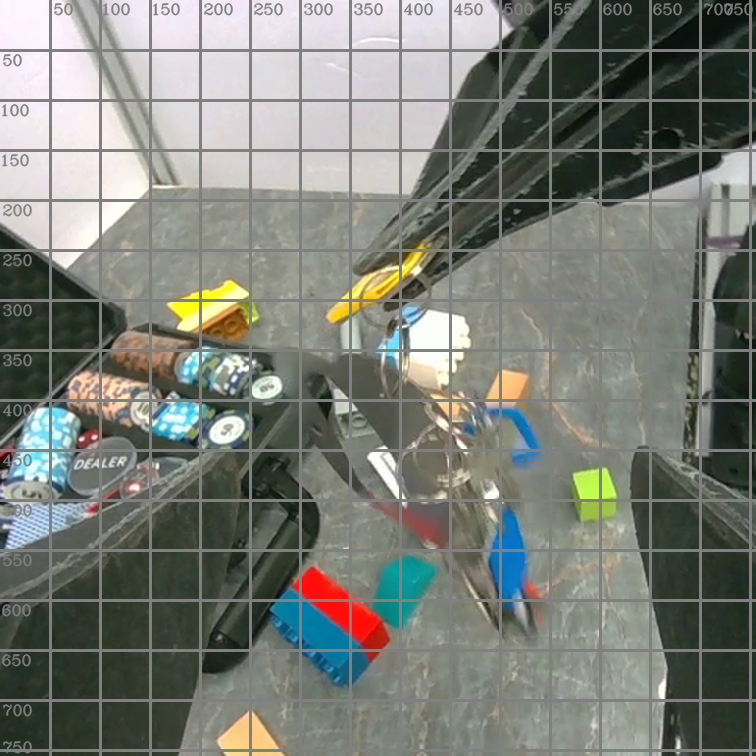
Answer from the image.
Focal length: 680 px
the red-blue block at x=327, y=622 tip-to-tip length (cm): 7
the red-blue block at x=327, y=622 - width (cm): 5
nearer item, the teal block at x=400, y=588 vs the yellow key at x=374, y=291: yellow key
